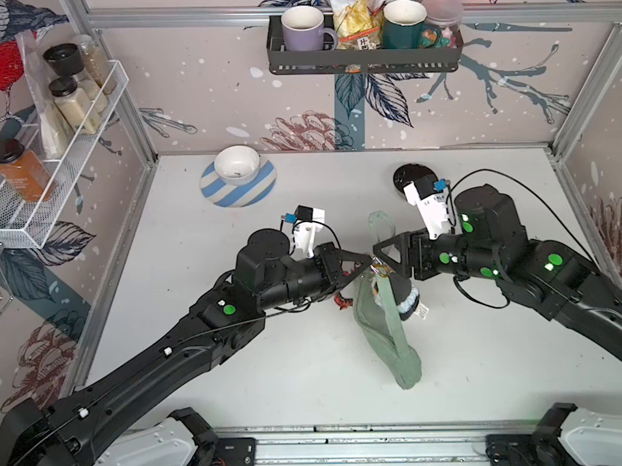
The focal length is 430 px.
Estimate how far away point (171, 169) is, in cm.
120.5
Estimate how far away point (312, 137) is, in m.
1.251
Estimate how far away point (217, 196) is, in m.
1.133
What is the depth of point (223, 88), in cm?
112.9
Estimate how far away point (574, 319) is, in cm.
48.2
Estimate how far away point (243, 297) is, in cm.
59.2
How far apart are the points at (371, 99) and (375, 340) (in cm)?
67.0
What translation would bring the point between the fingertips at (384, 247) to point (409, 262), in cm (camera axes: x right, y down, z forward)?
2.5, 0.9, -8.9
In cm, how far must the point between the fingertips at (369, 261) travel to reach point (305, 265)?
12.0
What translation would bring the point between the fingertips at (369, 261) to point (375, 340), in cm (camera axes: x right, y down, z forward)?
1.3, 14.1, 3.1
